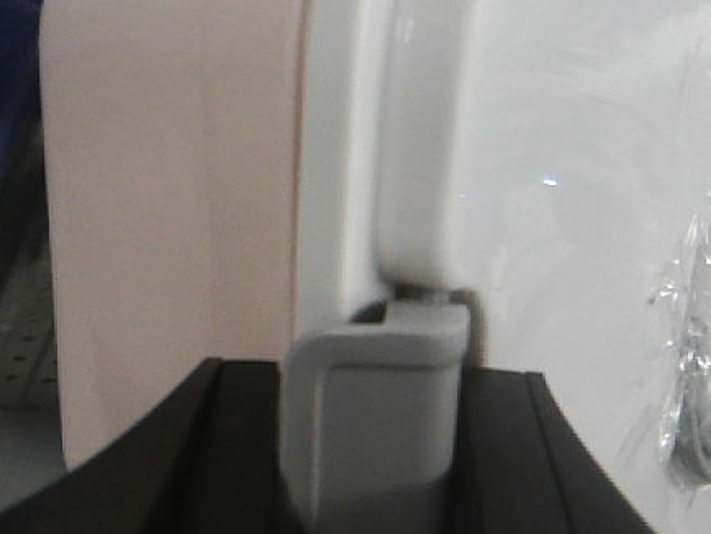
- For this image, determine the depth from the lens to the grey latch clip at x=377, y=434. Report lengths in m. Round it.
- About 0.10 m.
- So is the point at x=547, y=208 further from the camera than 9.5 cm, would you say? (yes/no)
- Yes.
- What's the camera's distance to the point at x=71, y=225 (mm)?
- About 164 mm.
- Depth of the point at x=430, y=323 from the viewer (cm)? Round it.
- About 10 cm.
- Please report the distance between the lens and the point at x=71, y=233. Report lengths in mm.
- About 165 mm.
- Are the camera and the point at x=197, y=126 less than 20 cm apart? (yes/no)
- Yes.
